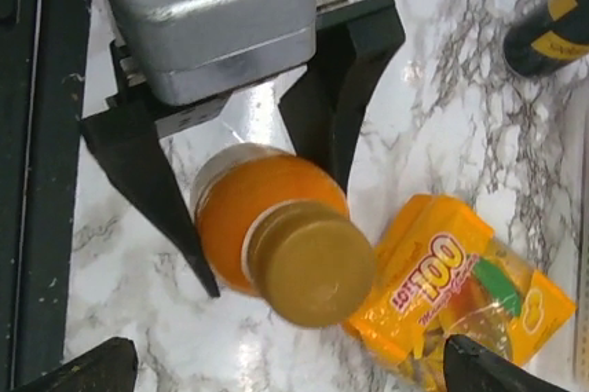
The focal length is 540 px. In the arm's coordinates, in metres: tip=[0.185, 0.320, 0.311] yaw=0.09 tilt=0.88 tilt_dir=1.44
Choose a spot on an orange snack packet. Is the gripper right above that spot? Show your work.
Orange snack packet: at (458, 296)
Spot straight below the gripper: (206, 297)
Gap right in the picture ≈ 0.182 m
Gap up in the picture ≈ 0.001 m
Picture right, in the arm's axes = (cos(yaw), sin(yaw)) = (cos(0.09), sin(0.09)) = (0.996, 0.090)
Picture up, in the arm's axes = (-sin(yaw), cos(yaw)) = (-0.090, 0.996)
Move = gap right × picture right + gap up × picture up = 0.182 × (0.996, 0.090) + 0.001 × (-0.090, 0.996) = (0.181, 0.017) m
Target = tip + move = (0.185, 0.320) + (0.181, 0.017) = (0.366, 0.337) m
Distance to move = √(0.181² + 0.017²) = 0.182 m
Lined up (within 0.02 m)? 0.182 ≥ 0.02, so no
